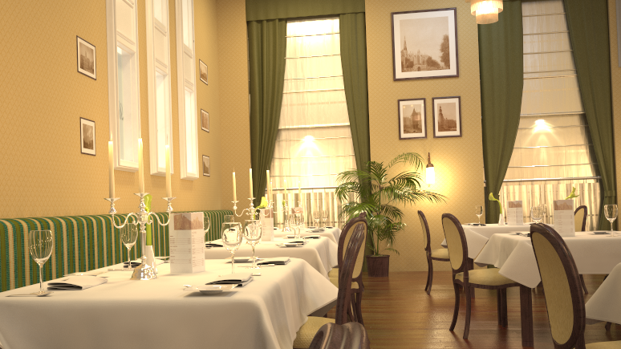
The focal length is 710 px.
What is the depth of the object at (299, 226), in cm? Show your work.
Edge pixels: (296, 213), (299, 238)
Physical size ~ 21.5 cm
Size in the image = sqrt((299 - 296)**2 + (238 - 213)**2) = 25 px
Distance from the camera = focal length * physical size / size in the image = 710 * 21.5 / 25 = 610.6 cm
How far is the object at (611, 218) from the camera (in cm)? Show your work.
Edge pixels: (610, 204), (610, 235)
Physical size ~ 22.4 cm
Size in the image = 235 - 204 = 31 px
Distance from the camera = focal length * physical size / size in the image = 710 * 22.4 / 31 = 513.0 cm
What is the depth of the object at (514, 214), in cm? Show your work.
Edge pixels: (514, 200), (515, 225)
Physical size ~ 27.7 cm
Size in the image = sqrt((515 - 514)**2 + (225 - 200)**2) = 25 px
Distance from the camera = focal length * physical size / size in the image = 710 * 27.7 / 25 = 786.7 cm
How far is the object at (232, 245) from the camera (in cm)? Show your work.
Edge pixels: (235, 222), (231, 274)
Physical size ~ 21.5 cm
Size in the image = sqrt((235 - 231)**2 + (274 - 222)**2) = 52 px
Distance from the camera = focal length * physical size / size in the image = 710 * 21.5 / 52 = 293.6 cm
